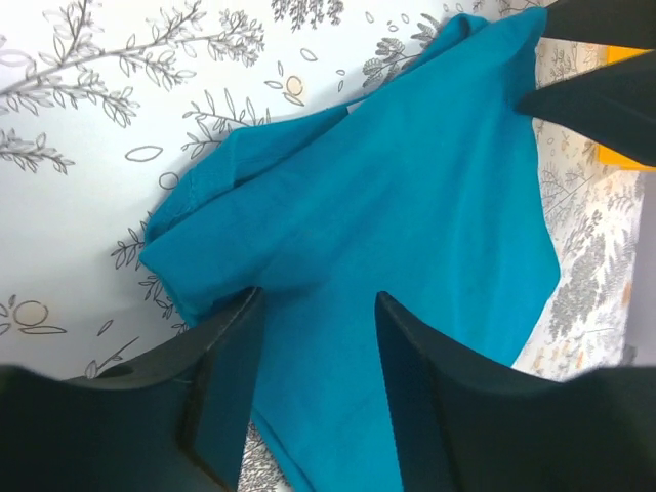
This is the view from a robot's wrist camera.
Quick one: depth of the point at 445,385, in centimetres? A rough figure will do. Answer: 7 cm
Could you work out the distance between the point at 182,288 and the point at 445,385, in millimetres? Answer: 89 mm
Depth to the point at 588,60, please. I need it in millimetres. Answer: 340 mm
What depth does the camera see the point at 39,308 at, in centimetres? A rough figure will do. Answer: 11 cm
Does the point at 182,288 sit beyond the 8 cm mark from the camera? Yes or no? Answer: yes
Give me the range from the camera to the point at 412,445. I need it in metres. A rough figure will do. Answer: 0.09 m
